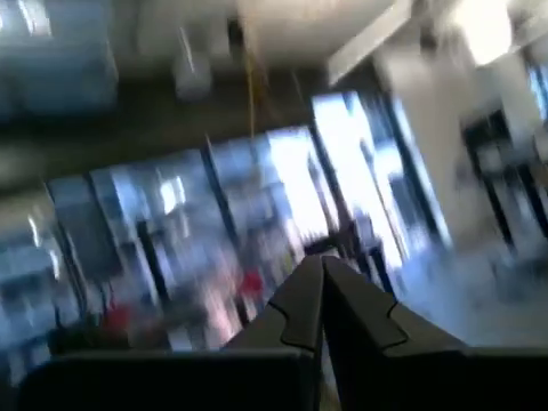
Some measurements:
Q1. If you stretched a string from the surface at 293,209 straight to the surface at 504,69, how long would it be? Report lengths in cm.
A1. Around 238.9 cm.

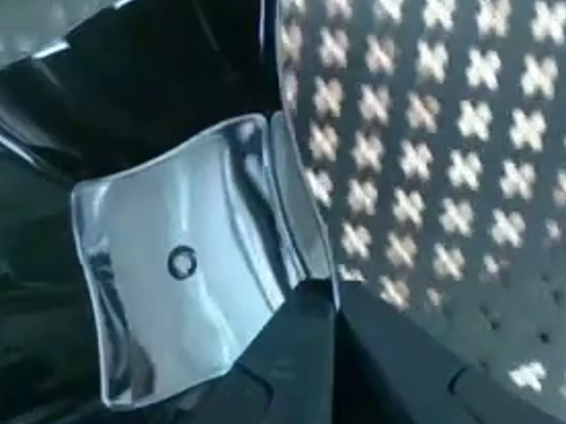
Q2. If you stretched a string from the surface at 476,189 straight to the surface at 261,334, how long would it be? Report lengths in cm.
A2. Around 8.1 cm.

